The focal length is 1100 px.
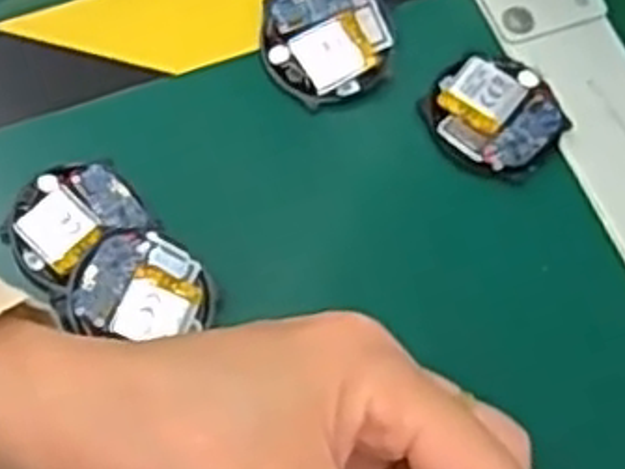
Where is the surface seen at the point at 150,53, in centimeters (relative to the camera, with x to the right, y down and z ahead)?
(-5.5, -6.0, 36.9)

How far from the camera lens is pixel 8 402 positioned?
226 mm

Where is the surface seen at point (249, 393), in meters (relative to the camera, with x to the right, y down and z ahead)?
(-0.013, 0.033, 0.225)

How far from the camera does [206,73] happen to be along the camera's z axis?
0.37 meters

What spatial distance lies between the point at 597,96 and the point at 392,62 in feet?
0.24

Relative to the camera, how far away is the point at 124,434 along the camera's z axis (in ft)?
0.73

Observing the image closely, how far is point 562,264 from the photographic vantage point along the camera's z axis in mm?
366

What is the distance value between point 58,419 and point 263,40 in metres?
0.18

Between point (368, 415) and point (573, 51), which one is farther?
point (573, 51)

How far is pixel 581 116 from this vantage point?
0.39m

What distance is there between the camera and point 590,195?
1.229 ft

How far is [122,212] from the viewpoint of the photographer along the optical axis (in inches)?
13.18

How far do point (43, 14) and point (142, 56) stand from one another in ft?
0.12

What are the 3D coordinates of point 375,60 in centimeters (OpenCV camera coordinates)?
(1.9, -5.6, 37.4)

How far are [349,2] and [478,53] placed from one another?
0.05 metres

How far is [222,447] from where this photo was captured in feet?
0.71

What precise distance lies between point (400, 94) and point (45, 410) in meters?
0.19

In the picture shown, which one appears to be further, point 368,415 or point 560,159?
point 560,159

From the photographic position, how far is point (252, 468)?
215 mm

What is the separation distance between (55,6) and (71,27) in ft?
0.03
